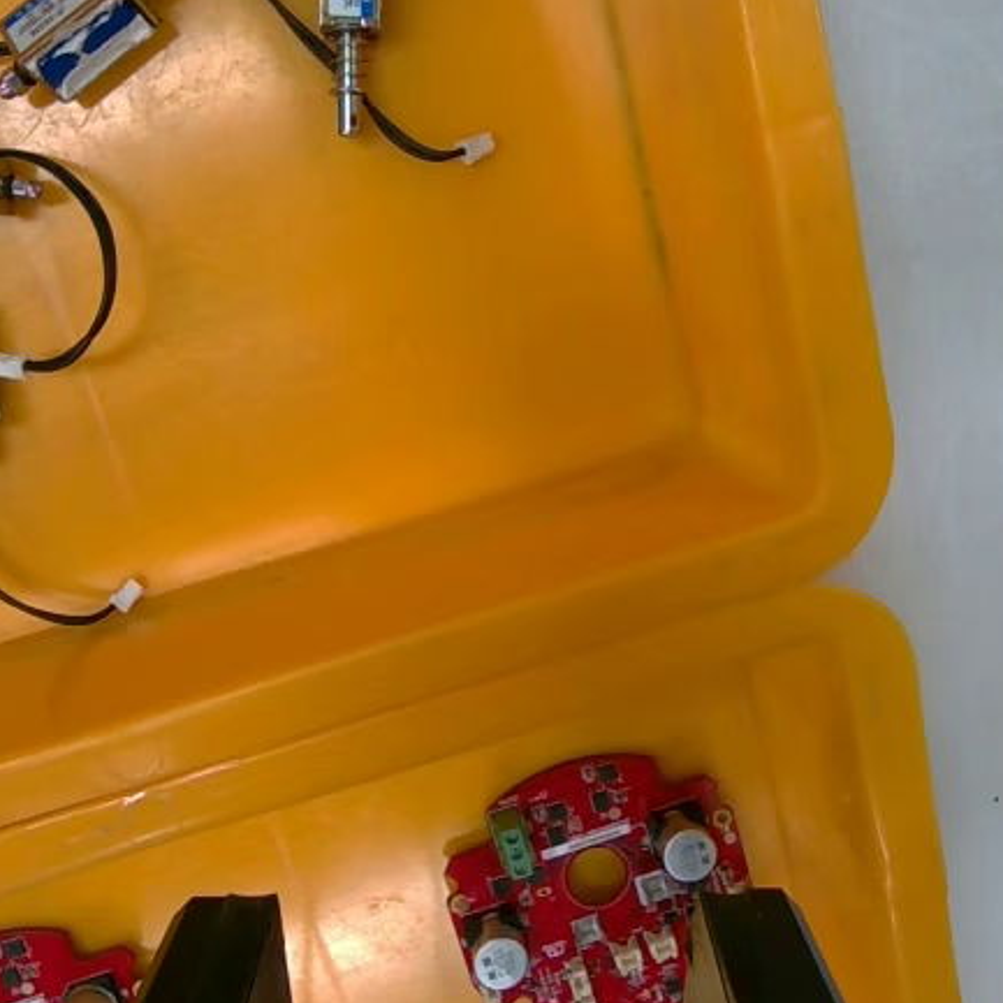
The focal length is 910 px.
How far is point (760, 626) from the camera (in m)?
0.199
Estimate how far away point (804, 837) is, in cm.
27.1
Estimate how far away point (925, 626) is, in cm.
28.2
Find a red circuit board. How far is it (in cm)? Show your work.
Location: (594, 895)
Endpoints: (530, 1000), (656, 765)
Size in the image = sqrt((656 - 530)^2 + (1000 - 765)^2) = 267 px
Physical size ≈ 8.3 cm
Depth = focal length * physical size / size in the image = 910 * 8.3 / 267 = 28.3 cm
